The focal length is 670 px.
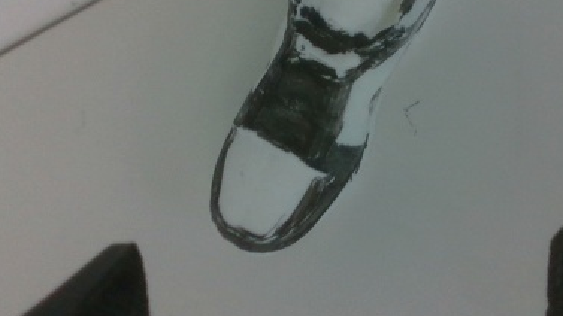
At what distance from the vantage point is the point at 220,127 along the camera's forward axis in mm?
322

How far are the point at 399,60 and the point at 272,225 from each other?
0.094 meters

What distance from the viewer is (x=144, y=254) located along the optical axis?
0.327 metres

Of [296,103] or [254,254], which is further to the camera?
[254,254]

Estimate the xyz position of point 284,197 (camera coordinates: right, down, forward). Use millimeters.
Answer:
(1, 16, 270)

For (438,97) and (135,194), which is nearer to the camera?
(438,97)

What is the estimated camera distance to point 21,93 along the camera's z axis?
350 millimetres

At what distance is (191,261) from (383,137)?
10.5 centimetres

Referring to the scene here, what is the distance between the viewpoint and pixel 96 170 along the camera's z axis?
0.337m

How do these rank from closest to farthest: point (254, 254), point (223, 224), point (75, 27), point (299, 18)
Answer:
point (299, 18), point (223, 224), point (254, 254), point (75, 27)

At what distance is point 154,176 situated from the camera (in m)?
0.329

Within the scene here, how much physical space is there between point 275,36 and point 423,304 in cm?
14.0

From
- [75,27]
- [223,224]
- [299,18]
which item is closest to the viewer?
[299,18]

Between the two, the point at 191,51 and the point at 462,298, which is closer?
the point at 462,298

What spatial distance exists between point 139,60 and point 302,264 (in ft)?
0.419

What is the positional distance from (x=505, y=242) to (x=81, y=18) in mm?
230

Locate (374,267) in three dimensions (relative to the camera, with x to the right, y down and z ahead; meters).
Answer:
(0.041, 0.048, 0.299)

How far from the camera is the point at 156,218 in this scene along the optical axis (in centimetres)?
32.7

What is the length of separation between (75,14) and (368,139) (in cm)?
16.2

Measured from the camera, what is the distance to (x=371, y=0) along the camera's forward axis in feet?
0.793

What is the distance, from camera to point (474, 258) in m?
0.289

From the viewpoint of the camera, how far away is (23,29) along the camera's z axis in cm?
33.7

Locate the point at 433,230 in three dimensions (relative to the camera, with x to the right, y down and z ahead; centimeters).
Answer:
(6.7, 3.2, 29.4)
